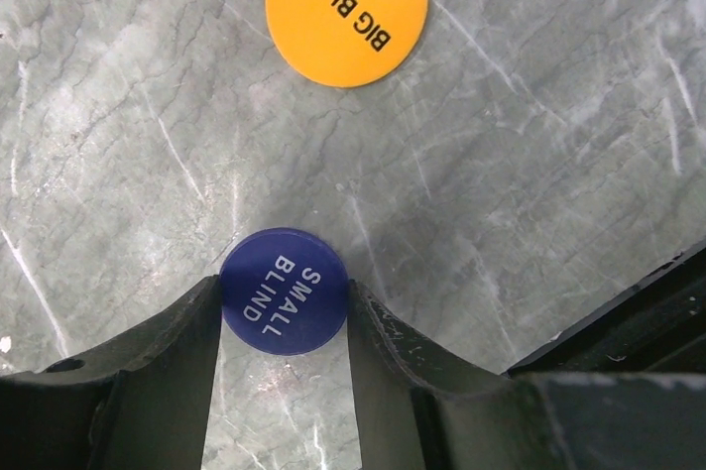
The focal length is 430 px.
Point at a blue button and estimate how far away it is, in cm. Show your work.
Pixel: (285, 290)
Edge pixels: (284, 228), (284, 355)
Size in the image = 355 - 228 = 127 px
True size ~ 4.4 cm
Distance from the camera = focal length * true size / size in the image = 430 * 4.4 / 127 = 14.9 cm
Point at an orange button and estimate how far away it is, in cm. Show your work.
Pixel: (347, 39)
Edge pixels: (274, 43), (416, 43)
Size in the image = 416 - 274 = 142 px
True size ~ 4.3 cm
Distance from the camera = focal length * true size / size in the image = 430 * 4.3 / 142 = 13.0 cm
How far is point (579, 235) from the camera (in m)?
0.14
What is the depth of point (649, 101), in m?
0.13
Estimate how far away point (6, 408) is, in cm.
4.3
